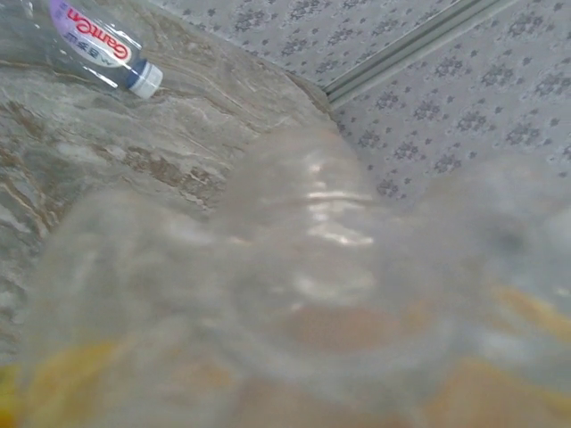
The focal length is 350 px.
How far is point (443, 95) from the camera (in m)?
0.67
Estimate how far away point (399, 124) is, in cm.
72.2
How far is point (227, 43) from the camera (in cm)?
51.0
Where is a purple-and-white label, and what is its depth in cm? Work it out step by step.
Position in the image: (87, 39)
Edges: (75, 51), (95, 23)
Apparent span = sqrt((95 - 75)^2 + (51 - 23)^2) = 34 px
Physical span: about 2.7 cm
Distance = focal length * physical span / apparent span = 350 * 2.7 / 34 = 27.8 cm
